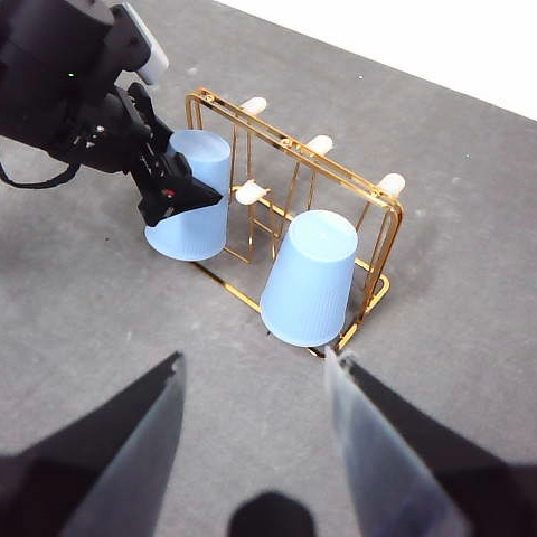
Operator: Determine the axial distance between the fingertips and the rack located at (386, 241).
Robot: 29.1 centimetres
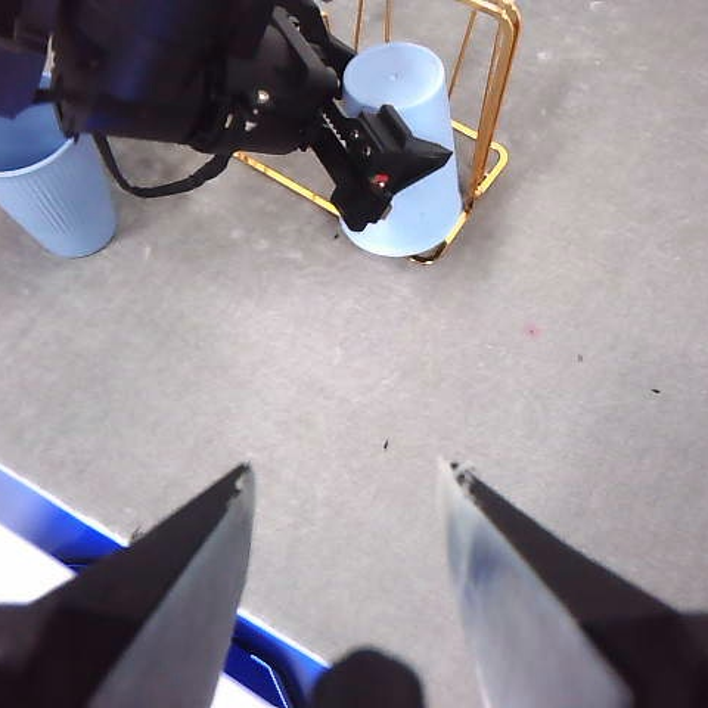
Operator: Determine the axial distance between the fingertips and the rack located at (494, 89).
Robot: 33.0 centimetres
